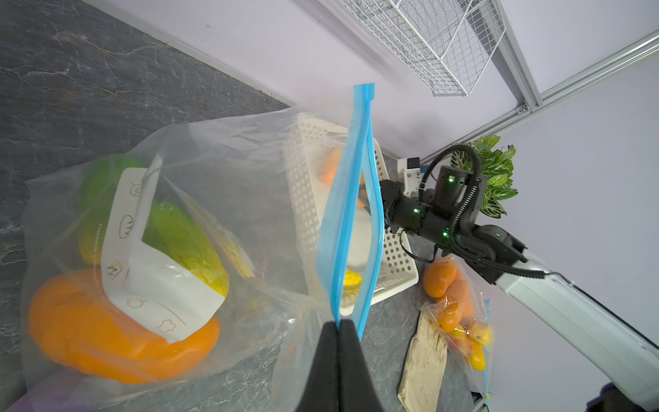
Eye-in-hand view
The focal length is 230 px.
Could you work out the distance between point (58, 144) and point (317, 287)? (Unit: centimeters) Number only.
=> 35.6
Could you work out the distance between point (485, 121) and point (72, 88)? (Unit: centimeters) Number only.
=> 96.3
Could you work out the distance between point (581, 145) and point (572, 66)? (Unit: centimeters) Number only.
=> 19.6
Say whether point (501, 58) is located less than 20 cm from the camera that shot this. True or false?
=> false
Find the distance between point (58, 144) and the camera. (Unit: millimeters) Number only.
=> 266
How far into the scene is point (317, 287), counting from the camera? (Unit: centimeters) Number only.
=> 12.1
